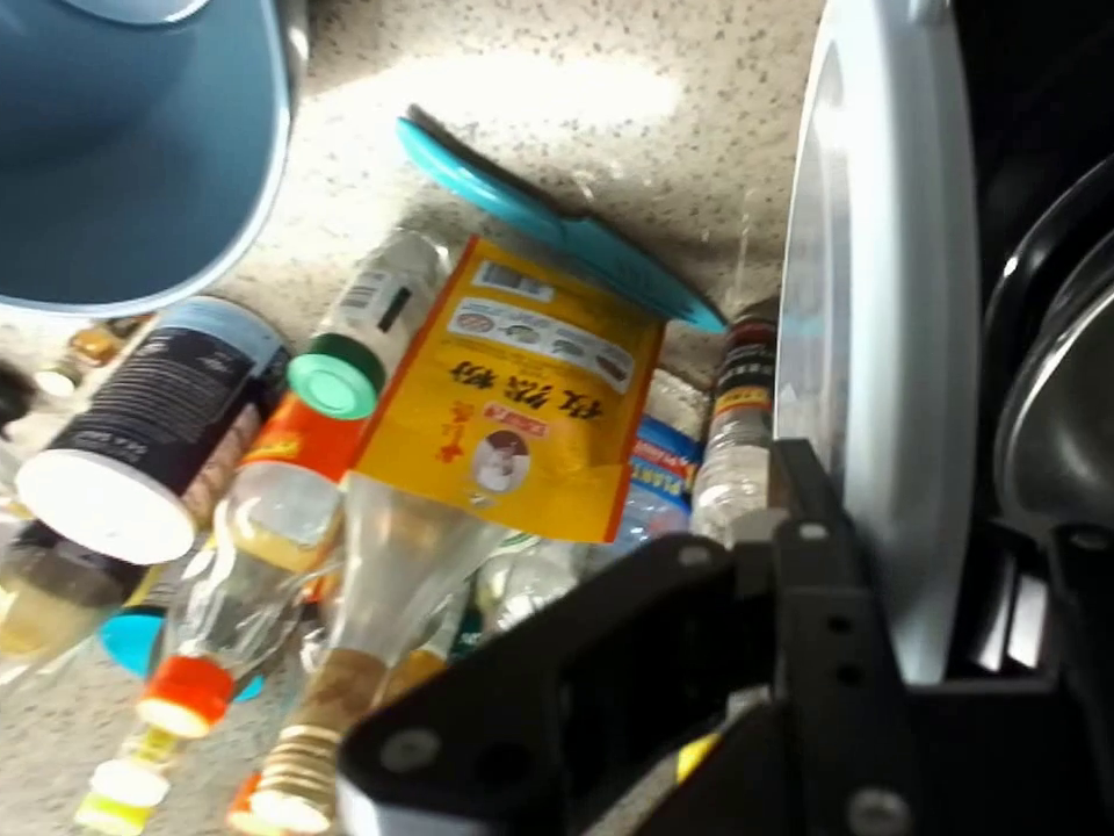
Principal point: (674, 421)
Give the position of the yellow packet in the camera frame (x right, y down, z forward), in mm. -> (-77, -6, 403)
